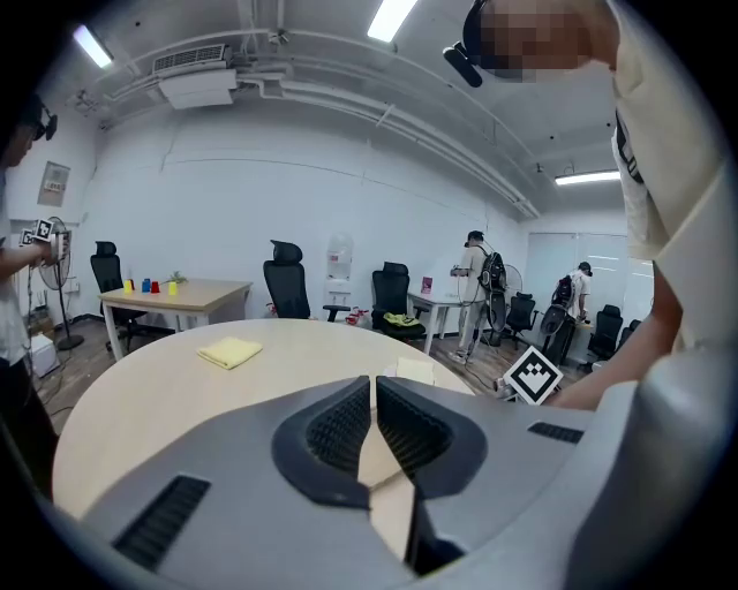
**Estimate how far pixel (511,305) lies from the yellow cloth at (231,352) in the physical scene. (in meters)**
4.22 m.

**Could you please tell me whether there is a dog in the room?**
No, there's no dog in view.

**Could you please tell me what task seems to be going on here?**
Someone seems to be using a hand-held gripper to work with cloths on a round table.

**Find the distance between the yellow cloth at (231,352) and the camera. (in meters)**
0.42 m.

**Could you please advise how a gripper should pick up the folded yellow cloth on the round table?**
Pinch it gently by an edge.

